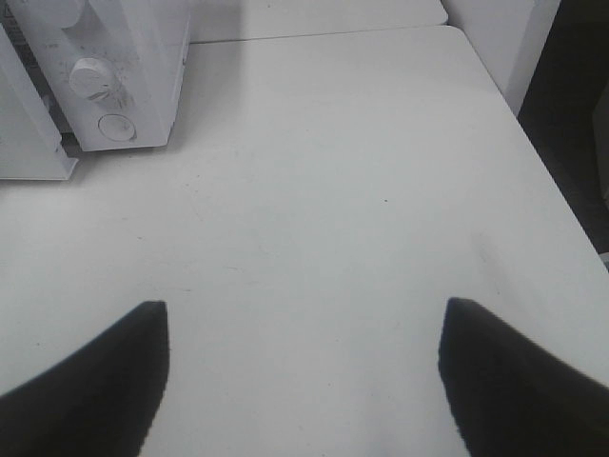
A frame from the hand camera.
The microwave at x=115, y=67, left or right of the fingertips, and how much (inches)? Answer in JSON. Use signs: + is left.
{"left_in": 6.7}
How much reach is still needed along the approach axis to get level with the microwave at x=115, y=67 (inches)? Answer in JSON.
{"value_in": 14.6}
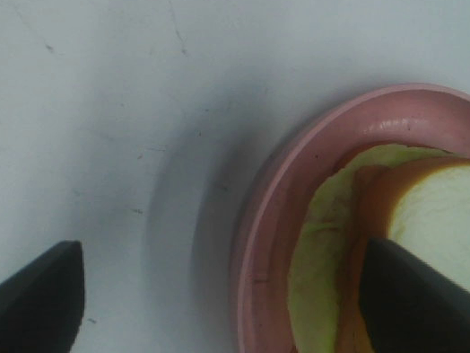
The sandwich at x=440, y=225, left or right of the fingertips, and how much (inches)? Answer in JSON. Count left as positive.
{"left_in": -4.0}
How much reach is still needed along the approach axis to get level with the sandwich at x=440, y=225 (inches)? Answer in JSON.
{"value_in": 3.2}
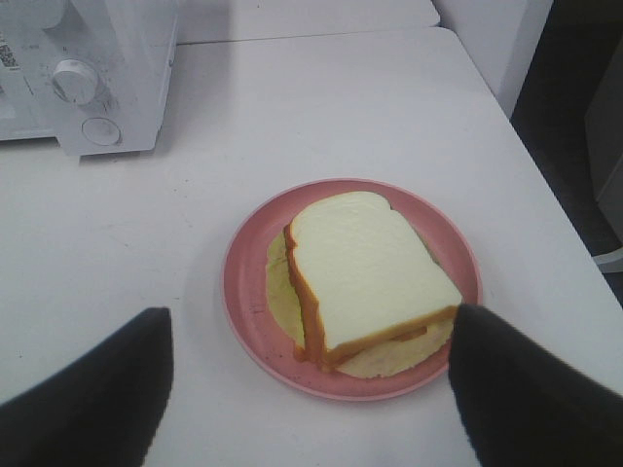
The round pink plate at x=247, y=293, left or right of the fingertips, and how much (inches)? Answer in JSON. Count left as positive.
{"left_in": 1.9}
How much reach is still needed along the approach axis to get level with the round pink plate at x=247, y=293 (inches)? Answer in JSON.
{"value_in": 10.2}
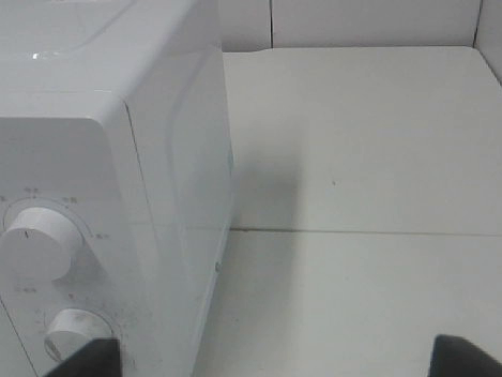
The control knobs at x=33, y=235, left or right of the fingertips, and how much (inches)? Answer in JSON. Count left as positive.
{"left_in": 4.7}
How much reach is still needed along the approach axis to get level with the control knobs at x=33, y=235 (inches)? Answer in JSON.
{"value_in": 6.2}
